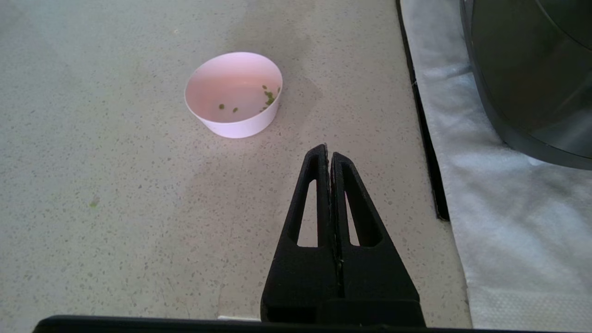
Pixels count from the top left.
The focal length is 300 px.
Between the spot at pixel (x=65, y=204) and the spot at pixel (x=500, y=304), what's closest to the camera? Use a full sentence.
Answer:
Of the spot at pixel (x=65, y=204) and the spot at pixel (x=500, y=304), the camera is closer to the spot at pixel (x=500, y=304).
